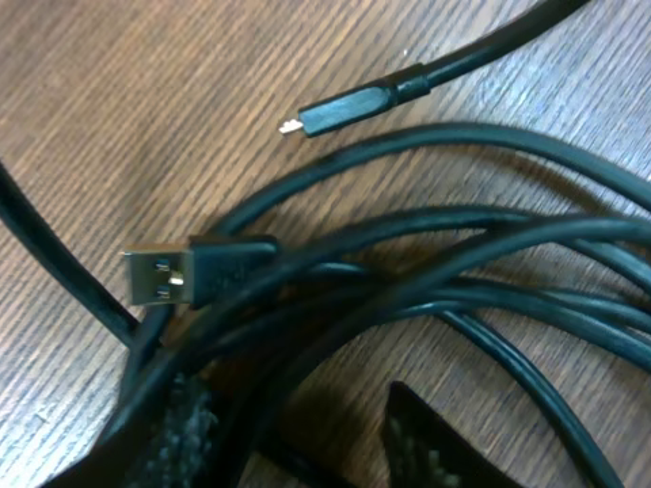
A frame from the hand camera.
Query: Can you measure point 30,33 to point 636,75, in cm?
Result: Roughly 16.6 cm.
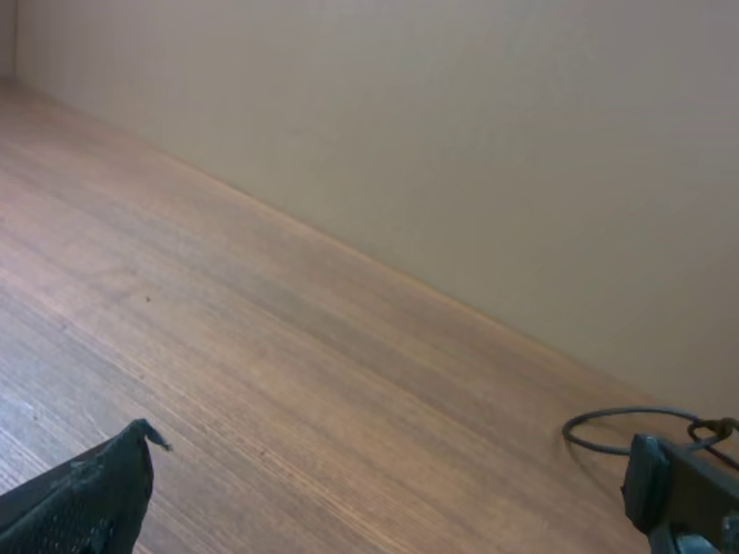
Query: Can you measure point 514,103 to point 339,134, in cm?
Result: Roughly 23.2 cm.
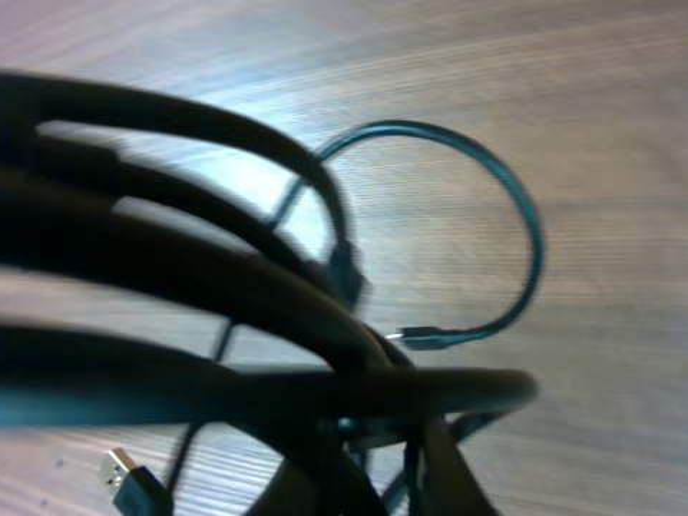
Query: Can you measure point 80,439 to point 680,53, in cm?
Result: Roughly 54.7 cm.
